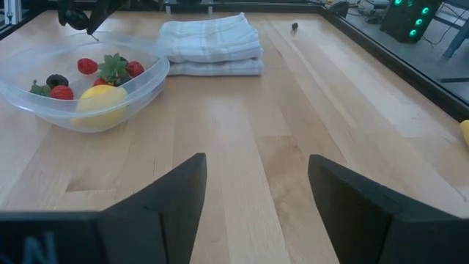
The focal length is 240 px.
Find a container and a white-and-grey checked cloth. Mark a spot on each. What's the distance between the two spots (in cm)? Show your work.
Container: pixel (90, 114), depth: about 23.4 cm
White-and-grey checked cloth: pixel (215, 40), depth: about 37.8 cm
Offset across the image: about 17.0 cm
Depth offset = 37.8 - 23.4 = 14.4 cm
Distance = sqrt(offset across the image^2 + depth offset^2) = sqrt(17.0^2 + 14.4^2) = 22.3 cm
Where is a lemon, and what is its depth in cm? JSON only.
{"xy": [103, 96], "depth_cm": 24.4}
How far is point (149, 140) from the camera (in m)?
0.267
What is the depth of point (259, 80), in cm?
37.4
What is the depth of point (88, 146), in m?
0.255
